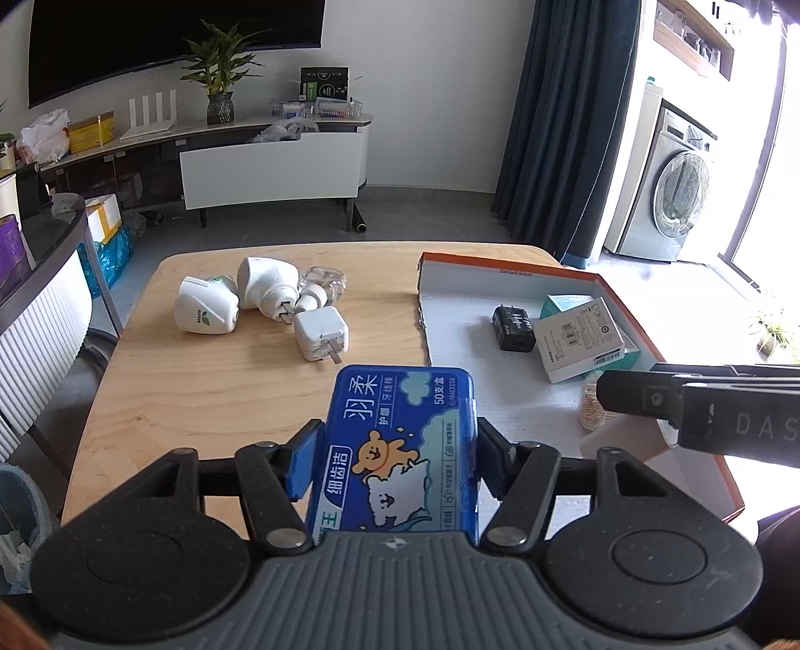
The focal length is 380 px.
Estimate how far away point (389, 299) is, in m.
0.399
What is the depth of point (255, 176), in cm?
105.0
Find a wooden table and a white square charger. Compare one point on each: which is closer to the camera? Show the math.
Wooden table: at (210, 400), depth ~ 27.1 cm
White square charger: at (321, 334), depth ~ 30.3 cm
Comparison: 27.1 < 30.3
Closer: wooden table
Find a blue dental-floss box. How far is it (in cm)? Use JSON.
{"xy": [400, 450], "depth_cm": 12.6}
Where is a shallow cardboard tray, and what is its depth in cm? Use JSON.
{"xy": [503, 267], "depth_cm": 39.8}
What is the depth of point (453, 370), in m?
0.150
